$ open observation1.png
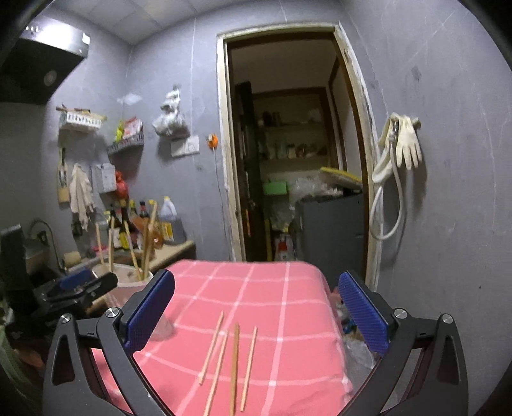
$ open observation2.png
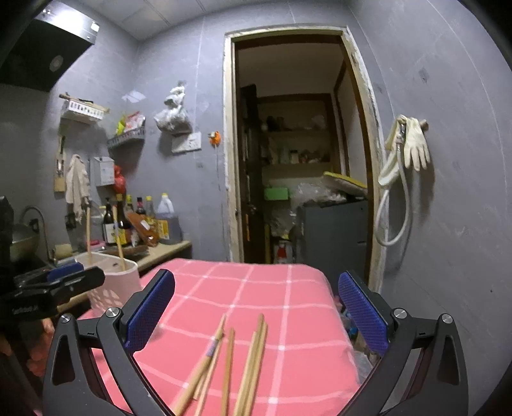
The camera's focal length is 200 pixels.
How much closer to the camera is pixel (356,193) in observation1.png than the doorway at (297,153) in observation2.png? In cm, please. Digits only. 85.4
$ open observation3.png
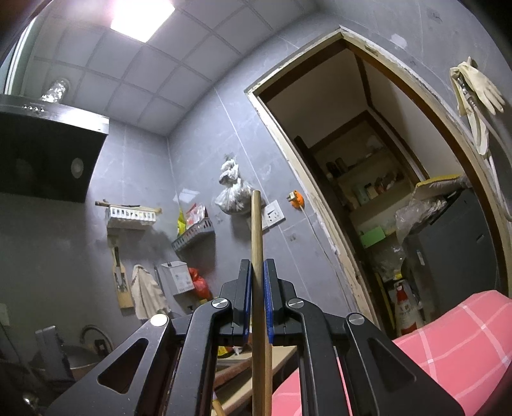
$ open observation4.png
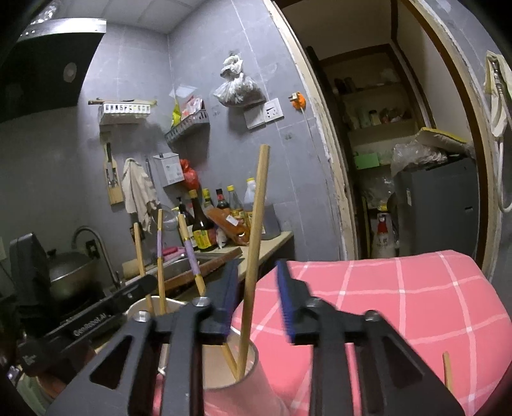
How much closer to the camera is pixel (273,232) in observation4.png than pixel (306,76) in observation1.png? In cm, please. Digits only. 99.8
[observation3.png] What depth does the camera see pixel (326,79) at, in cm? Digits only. 131.8
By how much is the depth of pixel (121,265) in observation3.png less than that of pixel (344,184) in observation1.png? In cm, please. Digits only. 52.1
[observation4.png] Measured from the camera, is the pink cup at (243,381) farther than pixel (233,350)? no
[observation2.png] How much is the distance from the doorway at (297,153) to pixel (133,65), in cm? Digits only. 185.3
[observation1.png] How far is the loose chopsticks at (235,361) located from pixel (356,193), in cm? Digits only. 128.9
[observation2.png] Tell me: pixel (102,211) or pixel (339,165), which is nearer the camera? pixel (102,211)
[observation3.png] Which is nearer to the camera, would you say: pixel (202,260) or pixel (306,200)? pixel (306,200)
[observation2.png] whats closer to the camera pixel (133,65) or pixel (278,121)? pixel (133,65)
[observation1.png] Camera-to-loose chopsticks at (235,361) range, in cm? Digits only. 24.2
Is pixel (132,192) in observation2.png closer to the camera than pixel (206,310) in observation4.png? no
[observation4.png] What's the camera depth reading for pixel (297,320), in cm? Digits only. 6.4
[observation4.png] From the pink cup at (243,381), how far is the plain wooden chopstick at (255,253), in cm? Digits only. 8.5
